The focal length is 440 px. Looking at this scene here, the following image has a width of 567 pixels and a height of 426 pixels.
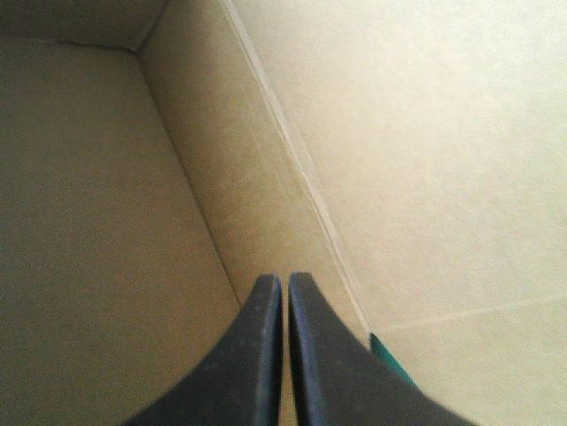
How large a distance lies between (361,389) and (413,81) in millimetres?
194

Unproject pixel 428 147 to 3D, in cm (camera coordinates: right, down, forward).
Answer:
(7.9, -2.3, 23.4)

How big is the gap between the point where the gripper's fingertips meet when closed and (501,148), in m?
0.150

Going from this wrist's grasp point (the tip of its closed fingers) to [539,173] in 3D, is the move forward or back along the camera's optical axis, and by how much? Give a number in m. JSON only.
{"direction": "forward", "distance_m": 0.084}

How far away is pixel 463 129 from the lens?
0.221 meters

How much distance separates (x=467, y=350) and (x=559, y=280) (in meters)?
0.069

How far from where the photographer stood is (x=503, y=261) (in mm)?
230

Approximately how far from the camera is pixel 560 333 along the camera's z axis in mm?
220

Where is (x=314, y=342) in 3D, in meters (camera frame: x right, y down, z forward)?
(0.007, 0.028, 0.082)

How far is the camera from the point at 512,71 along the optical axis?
20.3 centimetres

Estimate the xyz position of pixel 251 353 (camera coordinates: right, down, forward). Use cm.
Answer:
(-0.5, 2.9, 7.9)

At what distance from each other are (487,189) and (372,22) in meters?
0.106

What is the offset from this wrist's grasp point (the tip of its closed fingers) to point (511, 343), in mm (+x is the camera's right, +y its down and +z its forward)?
(124, 51, 119)

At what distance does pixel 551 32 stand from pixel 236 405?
20.4 cm

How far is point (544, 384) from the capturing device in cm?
23.6

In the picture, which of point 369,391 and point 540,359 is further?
point 540,359

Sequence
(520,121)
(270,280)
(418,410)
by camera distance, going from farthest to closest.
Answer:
(520,121) > (270,280) > (418,410)

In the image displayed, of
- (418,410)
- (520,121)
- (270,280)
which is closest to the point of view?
(418,410)

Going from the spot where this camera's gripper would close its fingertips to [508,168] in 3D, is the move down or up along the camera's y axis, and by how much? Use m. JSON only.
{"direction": "up", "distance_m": 0.043}

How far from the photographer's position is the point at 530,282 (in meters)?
0.226

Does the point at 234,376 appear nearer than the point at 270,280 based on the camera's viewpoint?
Yes

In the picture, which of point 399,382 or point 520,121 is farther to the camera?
point 520,121

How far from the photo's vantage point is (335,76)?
255 millimetres

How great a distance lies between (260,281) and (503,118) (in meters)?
0.158

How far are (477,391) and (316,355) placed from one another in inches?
8.98

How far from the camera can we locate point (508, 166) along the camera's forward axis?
0.213 metres

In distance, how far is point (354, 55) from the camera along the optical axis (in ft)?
0.804
